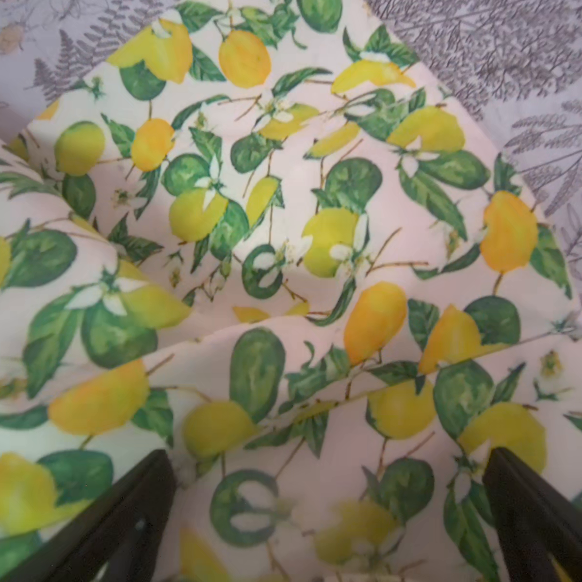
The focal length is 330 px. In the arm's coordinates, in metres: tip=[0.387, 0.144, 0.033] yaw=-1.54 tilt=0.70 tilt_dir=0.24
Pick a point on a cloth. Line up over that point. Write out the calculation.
Cloth: at (329, 461)
Going straight down, the gripper lands at: (336, 462)
Gap right in the picture ≈ -0.003 m
Gap up in the picture ≈ 0.000 m
Picture right, in the arm's axes = (cos(yaw), sin(yaw)) = (cos(-1.54), sin(-1.54)) = (0.031, -1.000)
Picture up, in the arm's axes = (-sin(yaw), cos(yaw)) = (1.000, 0.031)
Move = gap right × picture right + gap up × picture up = -0.003 × (0.031, -1.000) + 0.000 × (1.000, 0.031) = (0.000, 0.003) m
Target = tip + move = (0.387, 0.144) + (0.000, 0.003) = (0.387, 0.147) m
Length of the move = √(0.000² + 0.003²) = 0.003 m
Already lined up (within 0.02 m)? 0.003 < 0.02, so yes
